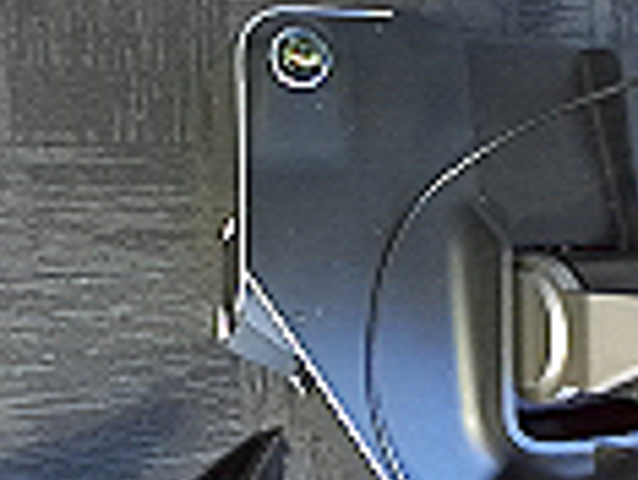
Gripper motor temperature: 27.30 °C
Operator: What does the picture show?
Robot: A blurry close-up shows a dark, glossy panel with a round screw-like fitting and a curved seam, next to a recess holding a pale part, against a grey, streaky surface.
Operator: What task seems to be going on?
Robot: Unclear; no task is plainly visible.
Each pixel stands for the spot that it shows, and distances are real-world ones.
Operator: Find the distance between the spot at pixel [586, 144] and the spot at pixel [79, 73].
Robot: 25.0 inches.
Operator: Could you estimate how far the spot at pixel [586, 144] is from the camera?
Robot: 21.3 inches.
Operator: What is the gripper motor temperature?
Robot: The gripper motor temperature is 27.30 °C.
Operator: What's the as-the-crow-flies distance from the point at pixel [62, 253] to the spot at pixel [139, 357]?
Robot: 6.5 inches.
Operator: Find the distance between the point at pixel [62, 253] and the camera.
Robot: 25.2 inches.
